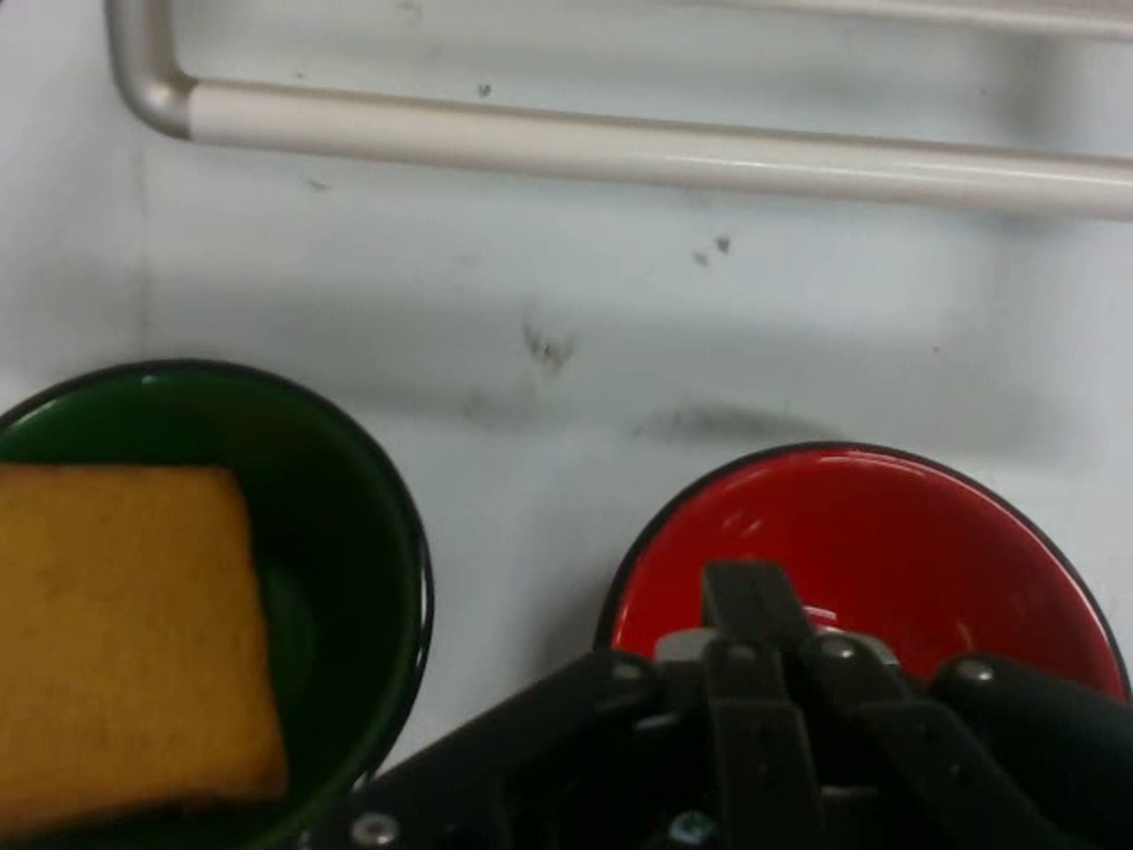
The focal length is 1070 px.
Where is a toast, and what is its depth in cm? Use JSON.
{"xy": [124, 636], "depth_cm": 31.2}
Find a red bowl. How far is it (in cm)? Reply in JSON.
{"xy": [884, 542], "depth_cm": 35.1}
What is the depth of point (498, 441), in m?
0.397
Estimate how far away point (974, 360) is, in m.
0.424
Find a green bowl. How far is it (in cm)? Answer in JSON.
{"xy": [365, 532], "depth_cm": 33.8}
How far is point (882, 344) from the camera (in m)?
0.424
